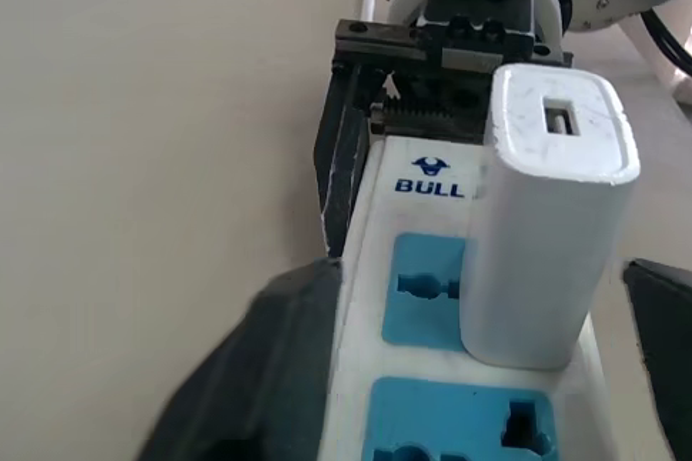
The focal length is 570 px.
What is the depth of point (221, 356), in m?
0.071
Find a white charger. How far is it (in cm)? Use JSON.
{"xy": [545, 224], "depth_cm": 9.2}
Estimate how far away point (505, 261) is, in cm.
9.8
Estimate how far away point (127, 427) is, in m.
0.132
